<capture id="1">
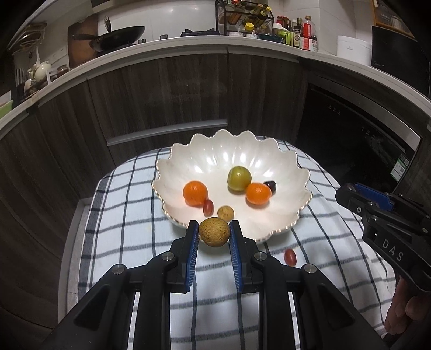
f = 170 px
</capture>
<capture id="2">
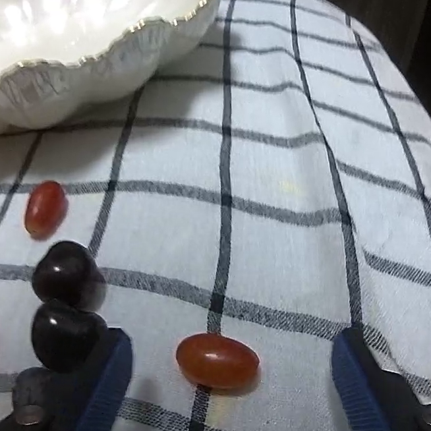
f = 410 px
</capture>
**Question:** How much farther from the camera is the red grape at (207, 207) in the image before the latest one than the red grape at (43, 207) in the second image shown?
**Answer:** 4.0 inches

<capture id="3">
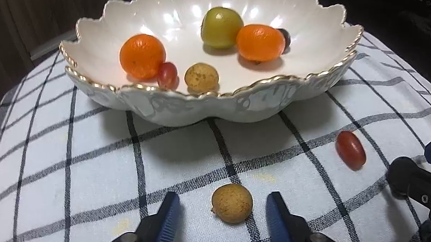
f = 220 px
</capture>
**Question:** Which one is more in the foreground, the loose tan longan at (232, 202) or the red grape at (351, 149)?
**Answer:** the loose tan longan

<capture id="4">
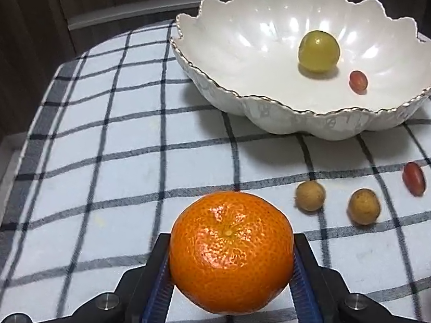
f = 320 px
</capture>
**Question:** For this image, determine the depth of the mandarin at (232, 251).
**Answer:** 3.6 inches

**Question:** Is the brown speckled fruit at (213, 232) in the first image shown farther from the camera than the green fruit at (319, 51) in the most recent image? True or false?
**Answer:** false

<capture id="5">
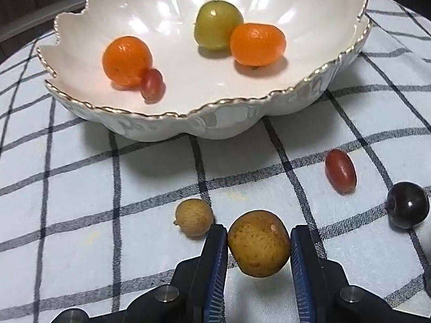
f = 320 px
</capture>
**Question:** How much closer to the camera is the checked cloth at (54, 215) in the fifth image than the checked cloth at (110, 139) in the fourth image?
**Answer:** 4.0 inches

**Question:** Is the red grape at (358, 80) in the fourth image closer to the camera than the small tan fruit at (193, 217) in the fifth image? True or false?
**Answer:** false

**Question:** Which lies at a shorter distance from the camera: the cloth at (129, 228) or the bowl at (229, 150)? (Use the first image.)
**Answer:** the cloth

